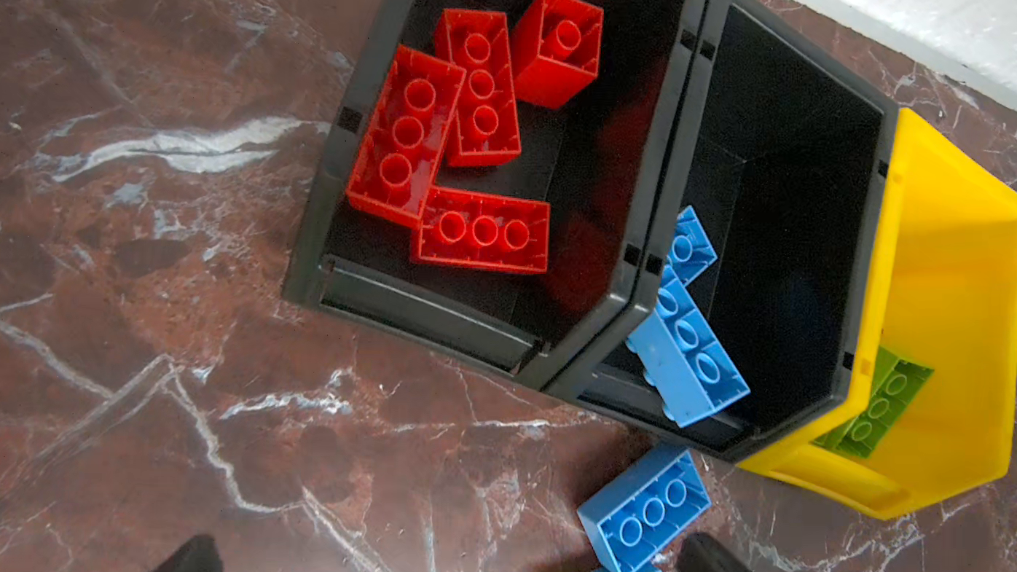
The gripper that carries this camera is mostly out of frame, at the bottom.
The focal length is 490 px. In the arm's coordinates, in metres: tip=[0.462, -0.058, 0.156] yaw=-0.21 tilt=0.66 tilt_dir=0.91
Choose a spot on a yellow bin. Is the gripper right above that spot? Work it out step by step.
Yellow bin: at (964, 274)
Spot straight below the gripper: (352, 435)
Error right in the image ≈ 0.330 m
Error up in the image ≈ 0.075 m
Image right, in the arm's axes = (cos(yaw), sin(yaw)) = (cos(-0.21), sin(-0.21)) = (0.978, -0.208)
Image up, in the arm's axes = (-sin(yaw), cos(yaw)) = (0.208, 0.978)
Move = error right * image right + error up * image up = 0.330 * (0.978, -0.208) + 0.075 * (0.208, 0.978) = (0.338, 0.005) m
Goal = tip + move = (0.462, -0.058) + (0.338, 0.005) = (0.800, -0.053) m
Distance to move = sqrt(0.338^2 + 0.005^2) = 0.338 m
Lined up (within 0.02 m)? 0.338 >= 0.02, so no
